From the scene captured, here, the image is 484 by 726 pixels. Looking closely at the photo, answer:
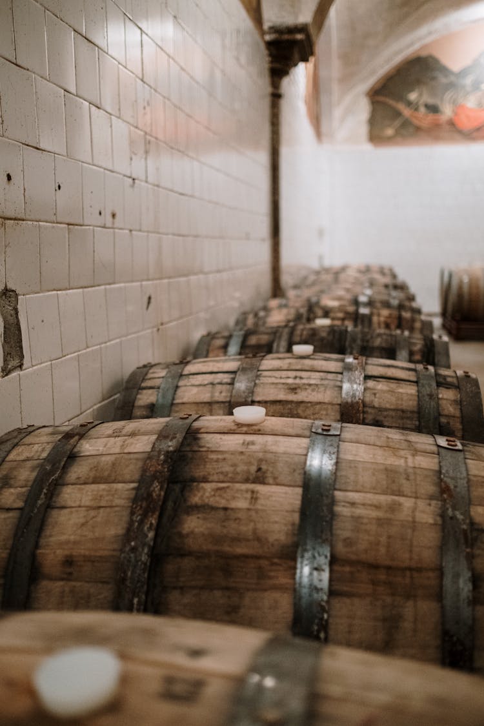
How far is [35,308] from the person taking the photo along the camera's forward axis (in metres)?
2.29

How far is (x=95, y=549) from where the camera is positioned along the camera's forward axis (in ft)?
5.01

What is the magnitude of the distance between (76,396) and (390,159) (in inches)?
497

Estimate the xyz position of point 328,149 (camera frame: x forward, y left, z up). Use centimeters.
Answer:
(1395, -189, 470)

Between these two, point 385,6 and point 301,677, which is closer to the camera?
point 301,677

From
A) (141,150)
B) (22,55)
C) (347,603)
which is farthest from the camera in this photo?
(141,150)

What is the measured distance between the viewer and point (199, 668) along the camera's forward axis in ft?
2.77

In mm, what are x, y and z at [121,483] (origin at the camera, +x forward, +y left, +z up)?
(1657, 314, -314)

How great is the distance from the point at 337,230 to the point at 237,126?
9476mm

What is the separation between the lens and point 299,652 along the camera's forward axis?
89 cm

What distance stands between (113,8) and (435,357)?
7.72 feet

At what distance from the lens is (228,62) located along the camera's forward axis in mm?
4914

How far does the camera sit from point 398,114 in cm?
1362

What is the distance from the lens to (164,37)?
11.4 ft

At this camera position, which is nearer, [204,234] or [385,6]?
[204,234]

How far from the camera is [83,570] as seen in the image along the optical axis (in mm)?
1516

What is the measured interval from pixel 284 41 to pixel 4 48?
4.94 m

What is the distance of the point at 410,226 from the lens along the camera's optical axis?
1398 centimetres

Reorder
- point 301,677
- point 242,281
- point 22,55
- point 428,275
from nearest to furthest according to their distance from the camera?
1. point 301,677
2. point 22,55
3. point 242,281
4. point 428,275

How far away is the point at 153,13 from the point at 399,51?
1128 cm

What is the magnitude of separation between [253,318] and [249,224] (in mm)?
1681

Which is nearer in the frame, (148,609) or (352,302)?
(148,609)

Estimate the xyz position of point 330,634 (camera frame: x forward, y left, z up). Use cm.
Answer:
(138, -19, -59)
